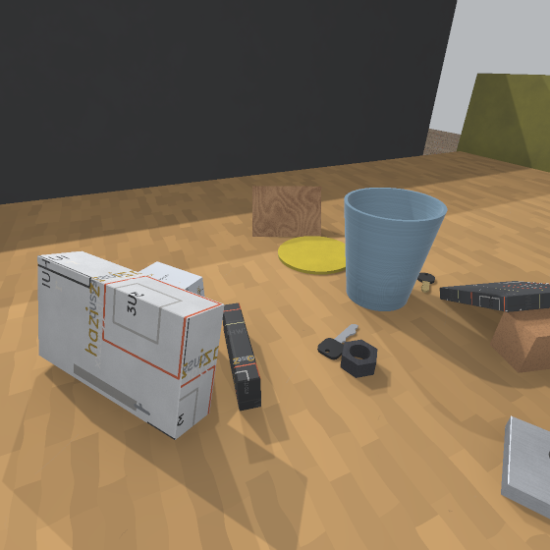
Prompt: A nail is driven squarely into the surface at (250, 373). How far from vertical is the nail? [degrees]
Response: 1

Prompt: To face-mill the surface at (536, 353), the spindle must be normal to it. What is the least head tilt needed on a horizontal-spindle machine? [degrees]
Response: 0

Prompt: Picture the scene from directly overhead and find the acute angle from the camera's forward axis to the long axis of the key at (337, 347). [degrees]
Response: 42

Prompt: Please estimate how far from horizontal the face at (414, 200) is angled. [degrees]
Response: 82

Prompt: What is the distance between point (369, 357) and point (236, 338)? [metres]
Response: 0.101

